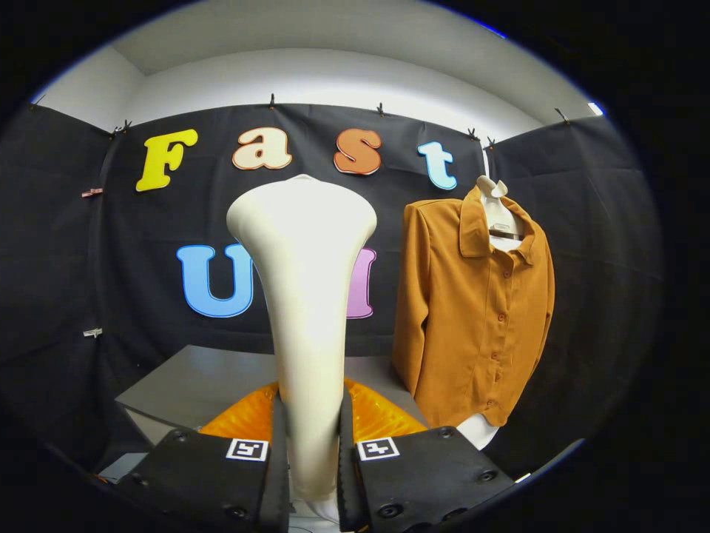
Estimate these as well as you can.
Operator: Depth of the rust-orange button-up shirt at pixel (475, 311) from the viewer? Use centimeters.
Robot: Its depth is about 41.4 centimeters.
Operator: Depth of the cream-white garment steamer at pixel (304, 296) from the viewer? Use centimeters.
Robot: Its depth is about 10.4 centimeters.
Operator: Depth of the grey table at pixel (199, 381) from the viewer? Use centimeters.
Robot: Its depth is about 34.8 centimeters.
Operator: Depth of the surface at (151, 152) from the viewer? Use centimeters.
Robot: Its depth is about 64.1 centimeters.
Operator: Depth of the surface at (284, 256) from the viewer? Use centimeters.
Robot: Its depth is about 10.6 centimeters.
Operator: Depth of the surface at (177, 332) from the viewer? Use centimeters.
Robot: Its depth is about 71.9 centimeters.
